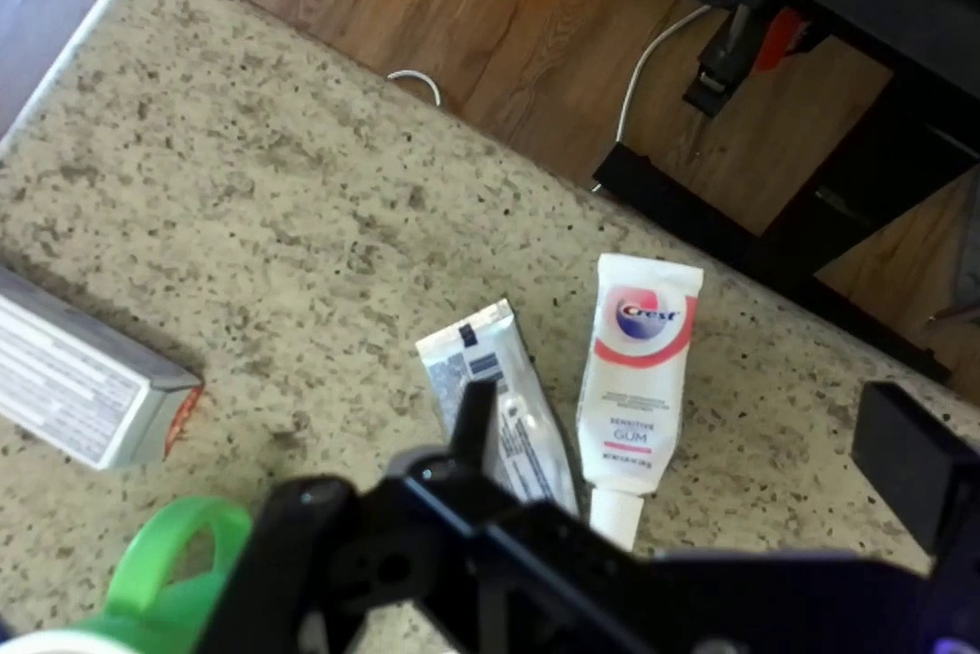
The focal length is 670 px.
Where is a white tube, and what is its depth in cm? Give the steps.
Location: (647, 289)
Endpoints: (581, 395), (680, 411)
Size in the image = √((680 − 581)² + (411 − 395)²) = 100 px
True size ≈ 3.4 cm
Depth = focal length × true size / size in the image = 670 × 3.4 / 100 = 22.8 cm
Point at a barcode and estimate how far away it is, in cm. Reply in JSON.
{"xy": [477, 364], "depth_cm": 23.7}
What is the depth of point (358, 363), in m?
0.245
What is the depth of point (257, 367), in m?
0.248
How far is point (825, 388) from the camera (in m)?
0.232
